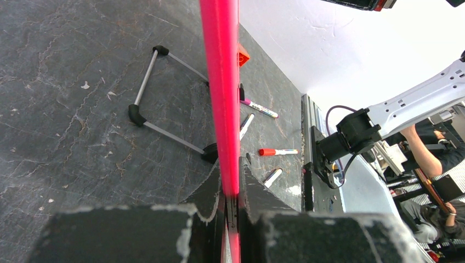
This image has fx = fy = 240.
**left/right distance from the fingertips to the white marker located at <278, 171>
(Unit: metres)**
right 0.074

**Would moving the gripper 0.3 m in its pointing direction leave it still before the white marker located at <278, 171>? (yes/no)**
no

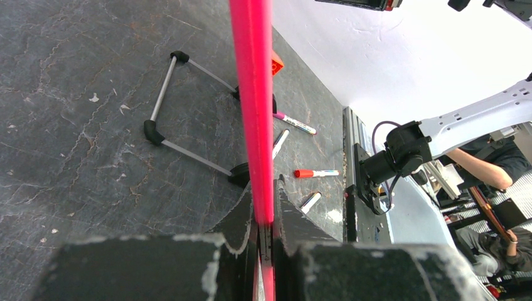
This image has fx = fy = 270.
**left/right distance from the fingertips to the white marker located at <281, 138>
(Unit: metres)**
right 0.021

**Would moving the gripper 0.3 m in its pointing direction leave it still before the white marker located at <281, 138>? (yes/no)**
no

